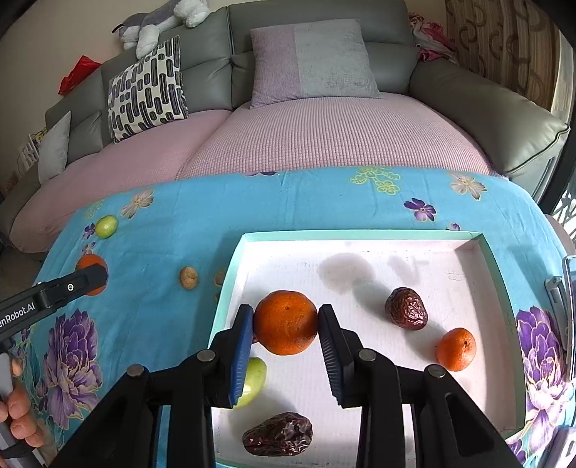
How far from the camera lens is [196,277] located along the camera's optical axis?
25.9 centimetres

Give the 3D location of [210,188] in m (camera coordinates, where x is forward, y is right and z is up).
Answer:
(0.384, -0.132, 0.078)

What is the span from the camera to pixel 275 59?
0.609 meters

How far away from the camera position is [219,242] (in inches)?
11.91

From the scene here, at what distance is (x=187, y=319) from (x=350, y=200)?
0.844ft

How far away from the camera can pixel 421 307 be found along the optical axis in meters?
0.178

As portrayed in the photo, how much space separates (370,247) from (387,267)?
0.030 metres

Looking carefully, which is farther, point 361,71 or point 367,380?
point 361,71

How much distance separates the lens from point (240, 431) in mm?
147

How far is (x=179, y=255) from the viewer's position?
29.6 centimetres

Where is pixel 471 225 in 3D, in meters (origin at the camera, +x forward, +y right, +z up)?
(0.260, 0.259, 0.017)

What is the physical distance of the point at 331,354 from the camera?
3.40 inches

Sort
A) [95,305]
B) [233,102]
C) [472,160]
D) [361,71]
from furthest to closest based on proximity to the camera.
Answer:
[233,102]
[361,71]
[472,160]
[95,305]

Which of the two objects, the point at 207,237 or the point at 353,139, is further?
the point at 353,139

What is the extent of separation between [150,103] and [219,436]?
984 millimetres

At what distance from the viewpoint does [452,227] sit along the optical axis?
0.264m

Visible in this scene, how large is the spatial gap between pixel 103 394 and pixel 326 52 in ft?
3.045
